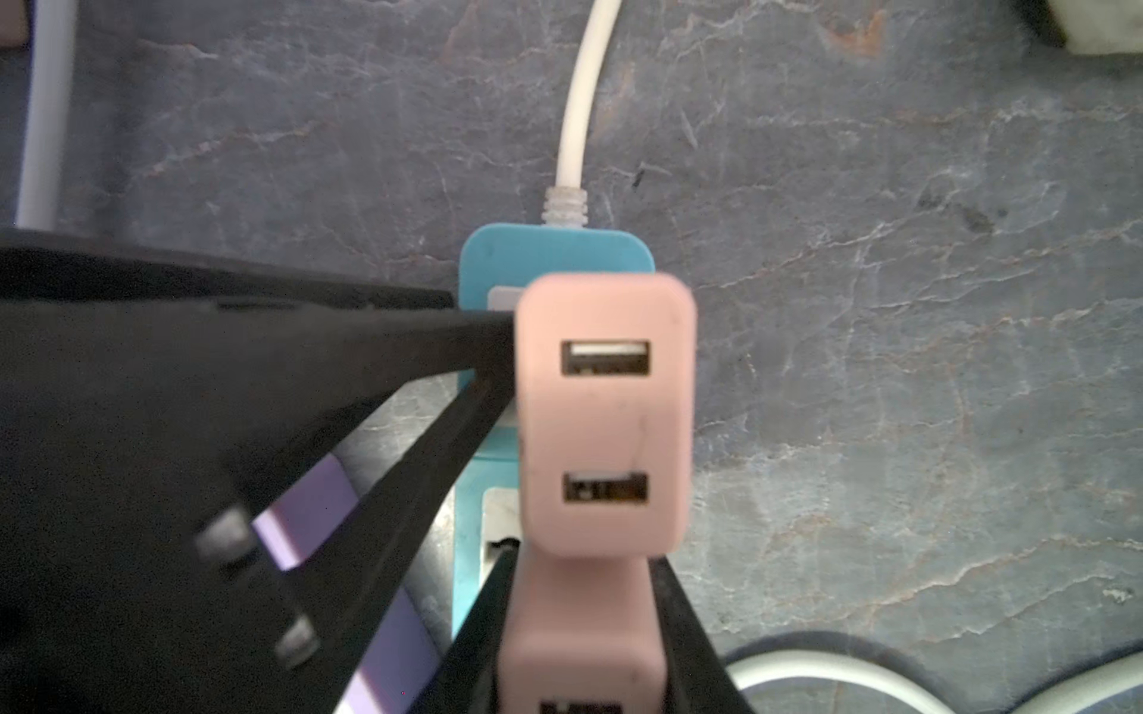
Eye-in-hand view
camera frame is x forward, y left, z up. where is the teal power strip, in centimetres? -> (9.8, 1.6, 2.0)
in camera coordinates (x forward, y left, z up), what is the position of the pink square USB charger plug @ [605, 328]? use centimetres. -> (5.5, -0.4, 0.2)
